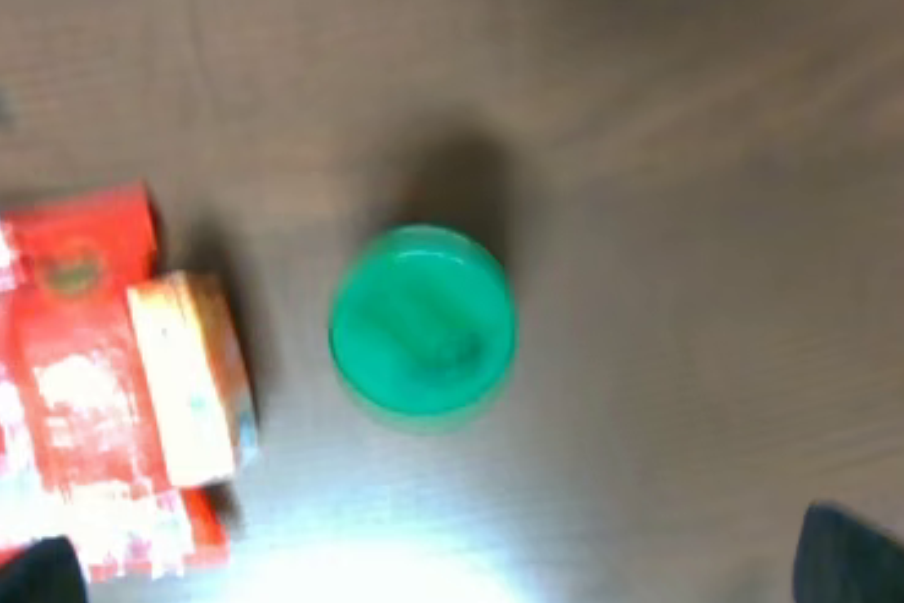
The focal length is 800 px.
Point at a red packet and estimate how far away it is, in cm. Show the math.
Pixel: (20, 371)
Edges: (4, 218), (82, 557)
Apparent size = √((82 - 4)² + (557 - 218)²) = 348 px
Real size ≈ 15.0 cm
Distance = focal length × real size / apparent size = 800 × 15.0 / 348 = 34.5 cm
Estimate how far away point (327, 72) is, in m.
0.356
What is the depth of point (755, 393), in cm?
35.2
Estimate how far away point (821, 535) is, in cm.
8.8
